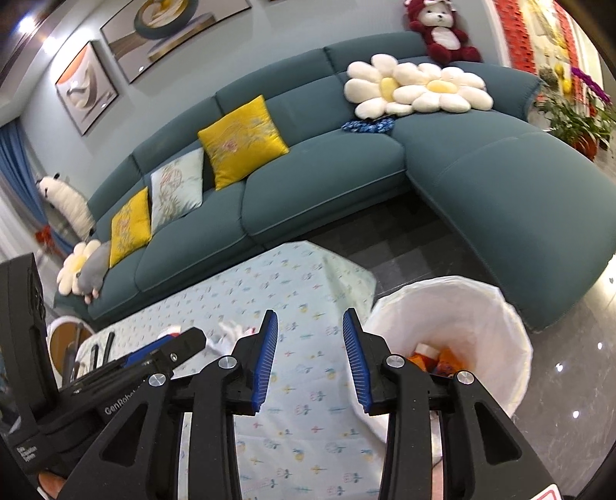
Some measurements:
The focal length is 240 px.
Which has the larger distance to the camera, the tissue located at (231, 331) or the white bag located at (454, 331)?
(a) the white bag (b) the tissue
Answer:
(b) the tissue
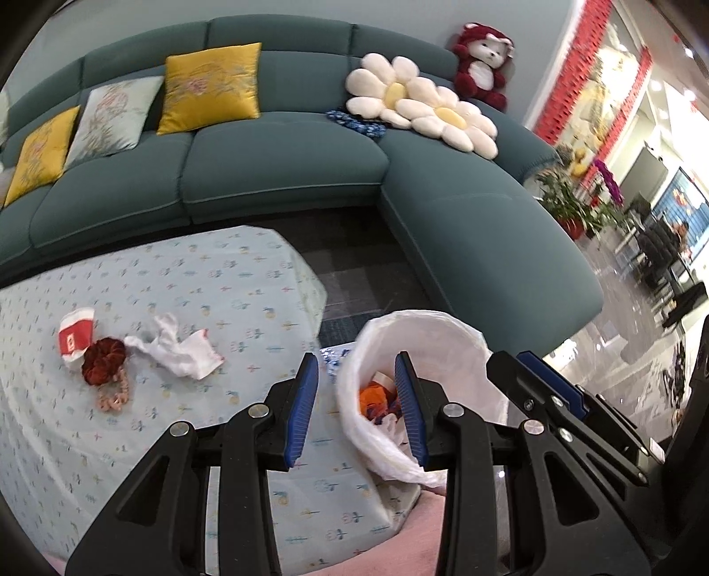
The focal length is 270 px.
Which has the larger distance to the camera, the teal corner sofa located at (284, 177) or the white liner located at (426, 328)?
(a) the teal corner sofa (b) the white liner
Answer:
(a) the teal corner sofa
